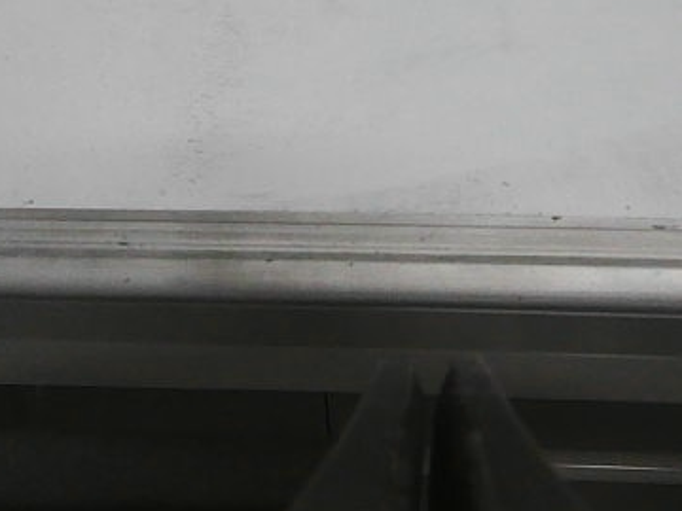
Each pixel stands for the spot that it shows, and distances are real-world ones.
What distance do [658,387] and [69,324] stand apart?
139 mm

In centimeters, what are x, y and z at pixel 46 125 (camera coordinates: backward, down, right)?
(-22.7, -3.1, -6.9)

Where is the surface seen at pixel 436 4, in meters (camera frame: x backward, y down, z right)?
(-0.212, -0.058, 0.022)

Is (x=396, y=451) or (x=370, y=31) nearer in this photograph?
(x=396, y=451)

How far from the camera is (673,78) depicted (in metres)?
0.204

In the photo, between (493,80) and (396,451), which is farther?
(493,80)

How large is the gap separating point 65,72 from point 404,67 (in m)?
0.080

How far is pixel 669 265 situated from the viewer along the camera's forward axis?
0.660 feet

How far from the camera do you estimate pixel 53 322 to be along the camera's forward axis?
0.742 feet

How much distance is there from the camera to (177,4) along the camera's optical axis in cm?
22.2

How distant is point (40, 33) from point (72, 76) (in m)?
0.013

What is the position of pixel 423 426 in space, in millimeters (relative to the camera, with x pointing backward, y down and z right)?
(-98, 18, 9)

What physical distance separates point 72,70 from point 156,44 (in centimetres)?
2.1

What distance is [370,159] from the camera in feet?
0.705

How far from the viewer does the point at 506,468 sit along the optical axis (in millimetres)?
87

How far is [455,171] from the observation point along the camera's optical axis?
21.2 centimetres

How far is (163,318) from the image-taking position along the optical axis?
221 mm

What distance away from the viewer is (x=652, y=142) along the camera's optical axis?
0.205m

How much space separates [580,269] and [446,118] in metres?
0.046

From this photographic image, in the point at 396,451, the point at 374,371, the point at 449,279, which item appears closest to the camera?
the point at 396,451

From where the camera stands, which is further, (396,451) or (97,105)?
(97,105)

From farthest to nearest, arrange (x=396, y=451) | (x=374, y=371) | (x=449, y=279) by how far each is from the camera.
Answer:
1. (x=374, y=371)
2. (x=449, y=279)
3. (x=396, y=451)

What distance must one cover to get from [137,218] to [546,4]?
0.107 metres
